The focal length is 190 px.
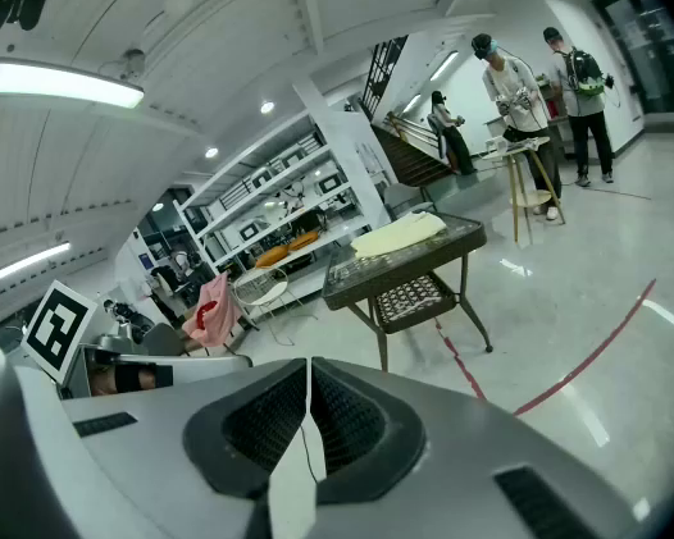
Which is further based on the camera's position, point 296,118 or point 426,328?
point 296,118

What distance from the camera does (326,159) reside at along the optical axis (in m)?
2.141

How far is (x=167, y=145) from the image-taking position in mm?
1721

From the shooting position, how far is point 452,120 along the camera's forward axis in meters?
2.607

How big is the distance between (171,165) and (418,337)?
375.6cm

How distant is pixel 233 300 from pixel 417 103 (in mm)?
6553

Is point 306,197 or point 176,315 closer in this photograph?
point 306,197

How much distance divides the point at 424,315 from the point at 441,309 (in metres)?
0.078

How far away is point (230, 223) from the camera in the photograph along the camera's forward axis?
244.0 cm

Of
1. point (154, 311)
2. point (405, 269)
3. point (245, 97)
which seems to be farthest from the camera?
point (154, 311)

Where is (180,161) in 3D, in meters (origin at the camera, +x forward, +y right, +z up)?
(2.144, -2.341, 1.677)

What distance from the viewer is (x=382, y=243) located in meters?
0.854

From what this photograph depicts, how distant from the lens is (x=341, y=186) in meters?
1.821

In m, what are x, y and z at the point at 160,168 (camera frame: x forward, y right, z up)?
(2.023, -2.629, 1.579)

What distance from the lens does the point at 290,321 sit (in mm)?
2073

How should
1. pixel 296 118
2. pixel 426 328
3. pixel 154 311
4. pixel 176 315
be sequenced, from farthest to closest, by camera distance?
pixel 176 315 > pixel 154 311 > pixel 296 118 > pixel 426 328

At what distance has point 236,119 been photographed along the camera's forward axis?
2.159 metres

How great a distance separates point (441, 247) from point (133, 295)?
18.251 feet

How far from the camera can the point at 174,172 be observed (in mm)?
2217

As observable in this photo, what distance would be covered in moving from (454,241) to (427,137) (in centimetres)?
507.2

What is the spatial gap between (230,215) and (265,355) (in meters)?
1.558

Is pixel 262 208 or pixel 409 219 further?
pixel 262 208

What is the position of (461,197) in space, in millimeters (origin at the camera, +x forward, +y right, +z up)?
(2338, 1689, 941)
